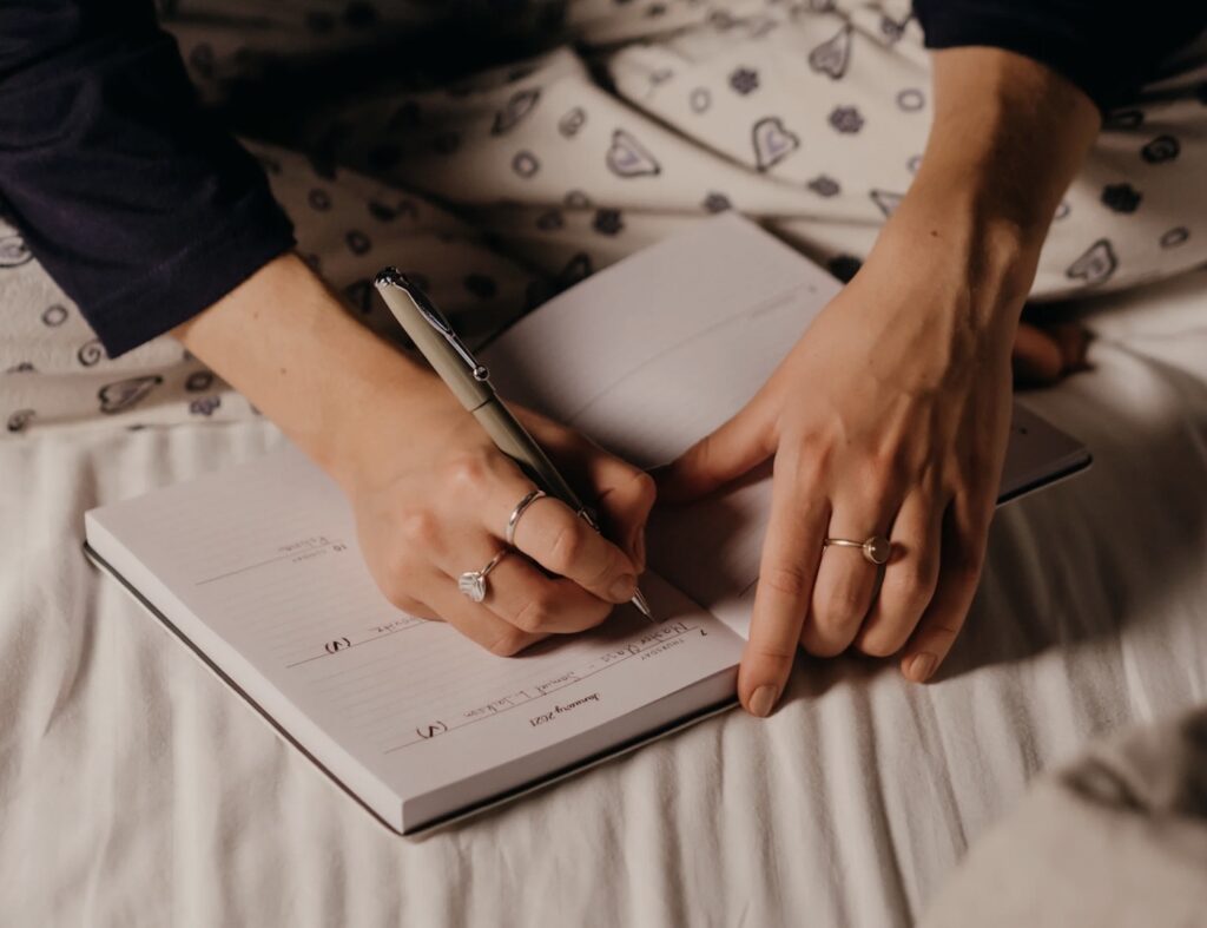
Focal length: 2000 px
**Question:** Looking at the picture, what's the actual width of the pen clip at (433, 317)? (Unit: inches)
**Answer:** Close to 0.2 in.

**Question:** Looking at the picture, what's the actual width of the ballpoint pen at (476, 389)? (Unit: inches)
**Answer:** Close to 0.4 in.

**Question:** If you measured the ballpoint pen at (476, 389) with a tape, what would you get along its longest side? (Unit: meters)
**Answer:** around 0.125 m

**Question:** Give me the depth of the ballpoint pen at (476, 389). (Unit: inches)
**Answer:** Around 22.4 in.

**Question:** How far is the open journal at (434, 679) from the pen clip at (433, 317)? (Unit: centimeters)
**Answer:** About 10.3 cm, straight-line.

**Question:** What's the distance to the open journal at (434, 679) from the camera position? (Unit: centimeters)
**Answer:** I'd estimate 57.1 cm.

